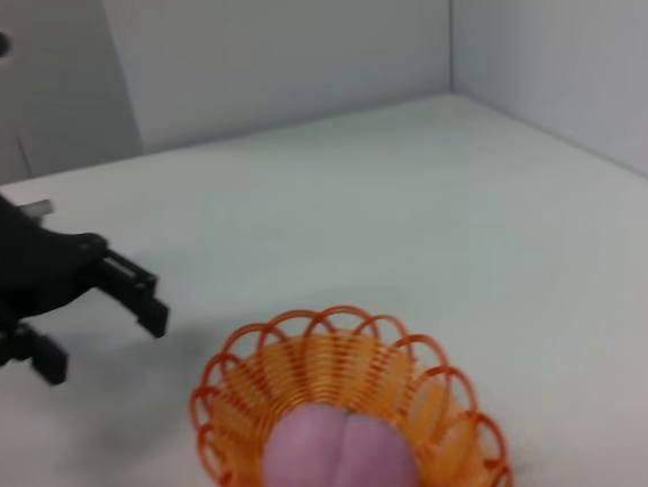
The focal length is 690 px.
The basket at (302, 366) appears at a camera distance of 0.367 m.
The picture puts the peach at (341, 469) at a depth of 0.262 m.
Measured from the camera, point (530, 95) is 0.703 m away.
The z-distance from the camera to point (237, 360) is 0.355 m.
